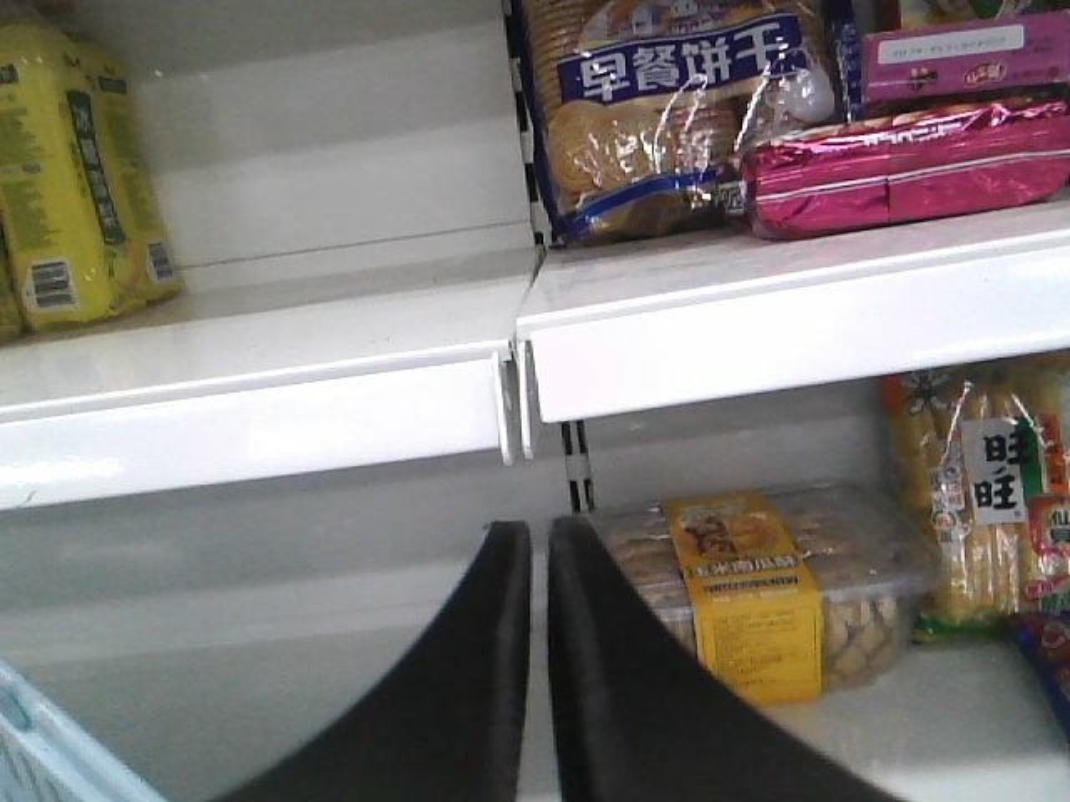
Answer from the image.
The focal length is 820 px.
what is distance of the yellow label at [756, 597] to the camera 47.9 centimeters
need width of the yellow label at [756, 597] 7.3 centimeters
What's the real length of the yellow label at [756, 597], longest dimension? 14.4 centimeters
